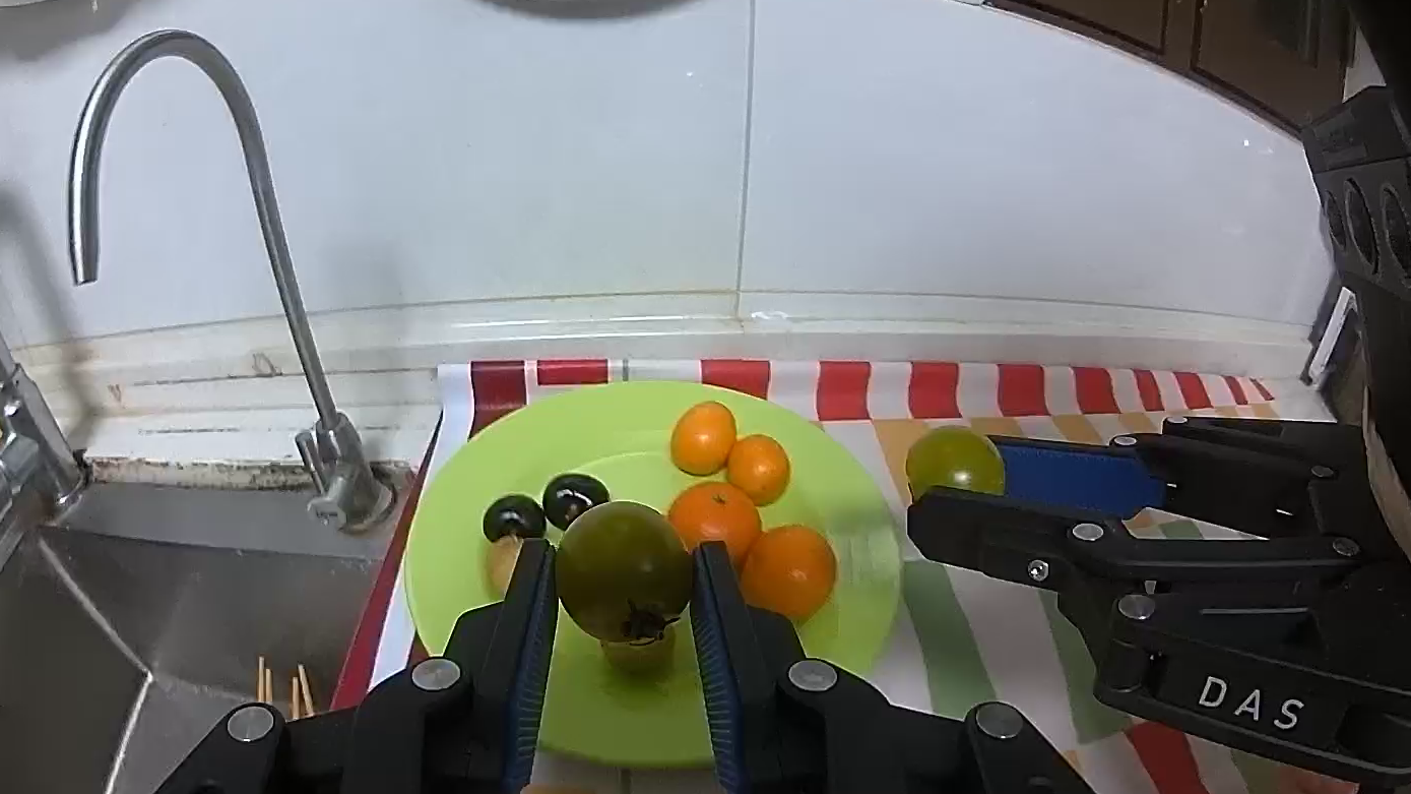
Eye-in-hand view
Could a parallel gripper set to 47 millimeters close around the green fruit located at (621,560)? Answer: Yes.
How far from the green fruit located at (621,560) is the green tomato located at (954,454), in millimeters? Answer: Approximately 85 millimeters.
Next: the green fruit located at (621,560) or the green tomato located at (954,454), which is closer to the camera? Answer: The green fruit.
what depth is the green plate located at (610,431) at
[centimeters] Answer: Approximately 33 centimeters.
